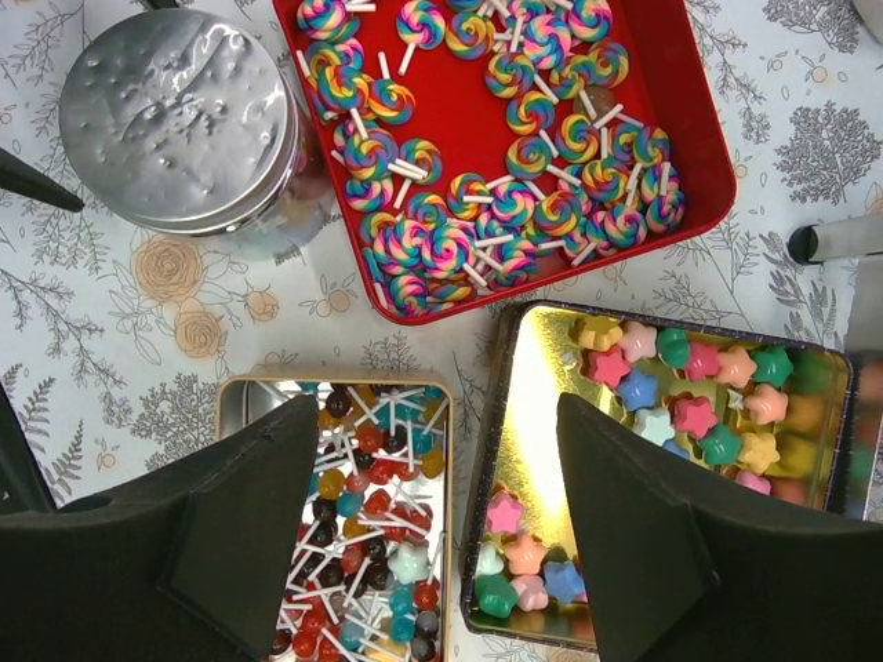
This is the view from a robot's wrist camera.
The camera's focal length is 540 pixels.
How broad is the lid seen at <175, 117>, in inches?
3
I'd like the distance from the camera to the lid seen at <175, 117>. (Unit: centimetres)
20
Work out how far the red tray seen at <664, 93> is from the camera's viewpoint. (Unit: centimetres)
29
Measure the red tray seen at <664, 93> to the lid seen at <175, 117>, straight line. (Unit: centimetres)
24
